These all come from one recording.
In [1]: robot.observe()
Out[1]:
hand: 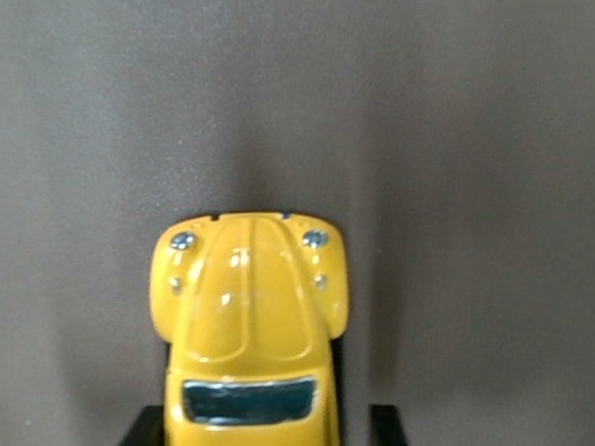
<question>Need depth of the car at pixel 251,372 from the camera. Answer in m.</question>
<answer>about 0.133 m</answer>
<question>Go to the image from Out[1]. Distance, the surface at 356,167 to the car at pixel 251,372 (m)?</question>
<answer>about 0.058 m</answer>
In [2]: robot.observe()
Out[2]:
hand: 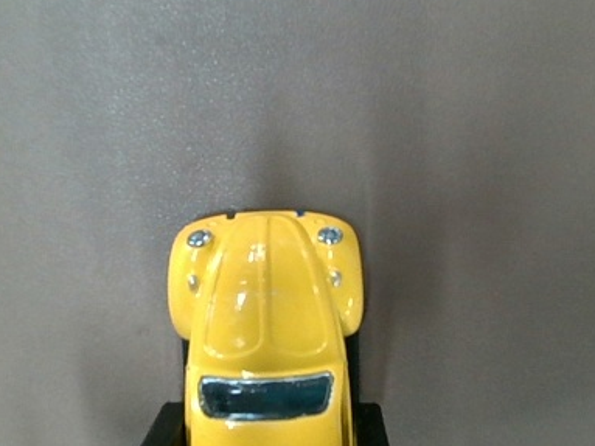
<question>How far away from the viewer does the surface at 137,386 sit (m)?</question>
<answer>about 0.165 m</answer>
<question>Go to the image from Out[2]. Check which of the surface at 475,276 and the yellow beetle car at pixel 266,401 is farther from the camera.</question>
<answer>the surface at 475,276</answer>
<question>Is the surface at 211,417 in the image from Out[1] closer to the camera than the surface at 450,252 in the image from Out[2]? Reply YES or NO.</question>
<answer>YES</answer>
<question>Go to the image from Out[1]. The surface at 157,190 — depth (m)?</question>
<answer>about 0.155 m</answer>
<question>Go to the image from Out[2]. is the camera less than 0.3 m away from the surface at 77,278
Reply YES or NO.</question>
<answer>YES</answer>
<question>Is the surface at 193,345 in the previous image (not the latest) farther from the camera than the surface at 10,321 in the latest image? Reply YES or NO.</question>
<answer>NO</answer>
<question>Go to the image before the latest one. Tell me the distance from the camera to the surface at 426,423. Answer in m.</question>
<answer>about 0.167 m</answer>
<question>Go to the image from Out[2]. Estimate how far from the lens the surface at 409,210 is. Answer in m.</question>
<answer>about 0.156 m</answer>
